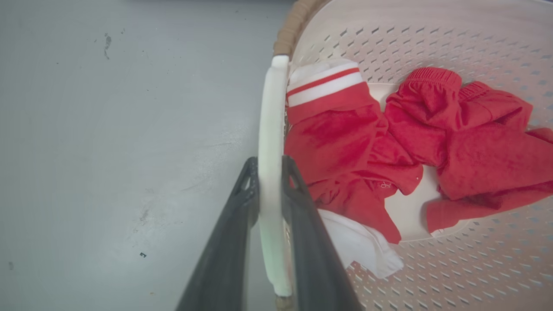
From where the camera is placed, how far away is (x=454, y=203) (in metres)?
0.261

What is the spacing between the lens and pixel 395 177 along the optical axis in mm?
248
